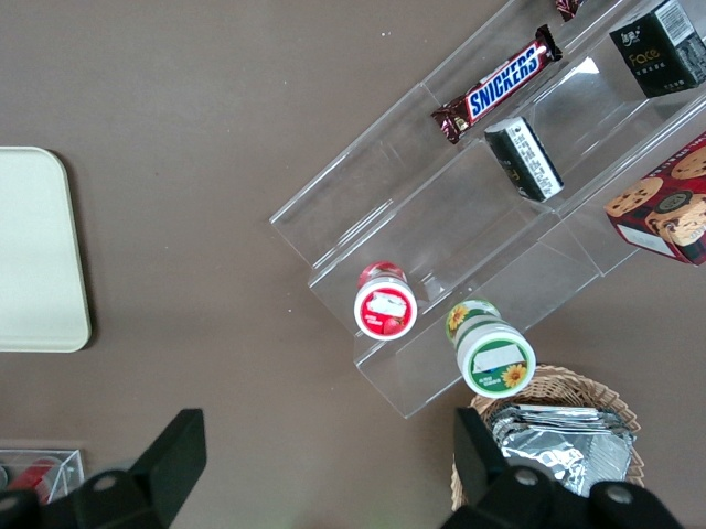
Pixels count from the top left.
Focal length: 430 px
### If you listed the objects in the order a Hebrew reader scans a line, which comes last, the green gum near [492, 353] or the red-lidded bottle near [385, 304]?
the red-lidded bottle

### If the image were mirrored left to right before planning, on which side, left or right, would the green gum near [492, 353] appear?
left

